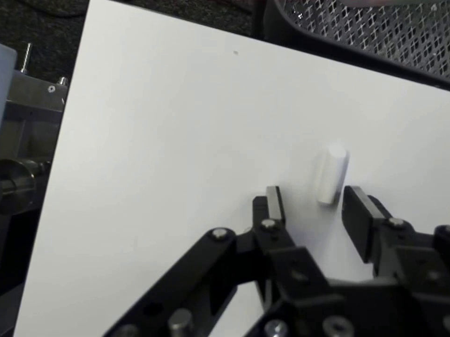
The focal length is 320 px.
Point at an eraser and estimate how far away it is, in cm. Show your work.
Position in the image: (334, 156)
Edges: (323, 203), (338, 144)
Apparent span = sqrt((338 - 323)^2 + (203 - 144)^2) = 61 px
Real span: about 3.3 cm
Depth = focal length * real span / apparent span = 320 * 3.3 / 61 = 17.3 cm
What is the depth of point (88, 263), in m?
0.17
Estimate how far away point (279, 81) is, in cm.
16.8
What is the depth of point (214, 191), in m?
0.17
